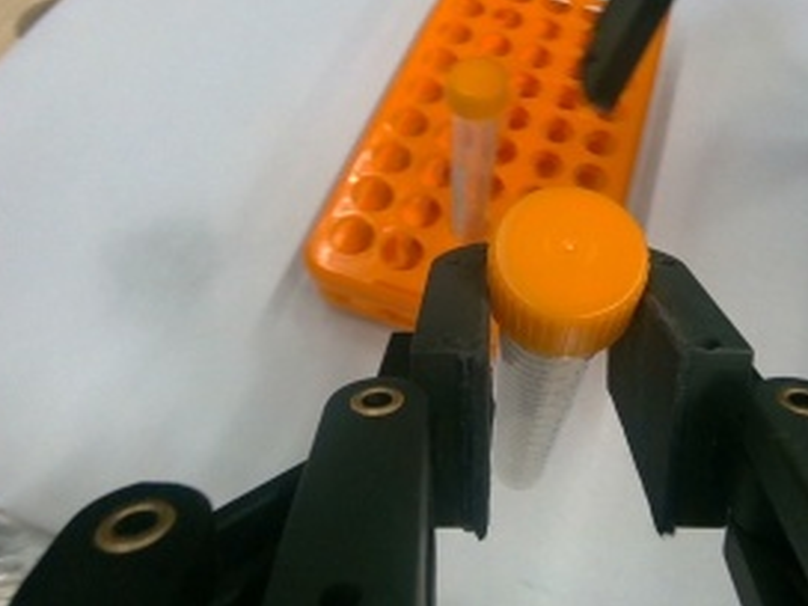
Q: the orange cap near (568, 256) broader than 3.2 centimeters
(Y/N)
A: N.
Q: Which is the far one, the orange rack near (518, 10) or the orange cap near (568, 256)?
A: The orange rack.
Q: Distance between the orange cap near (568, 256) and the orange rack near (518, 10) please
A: 30.1 centimeters.
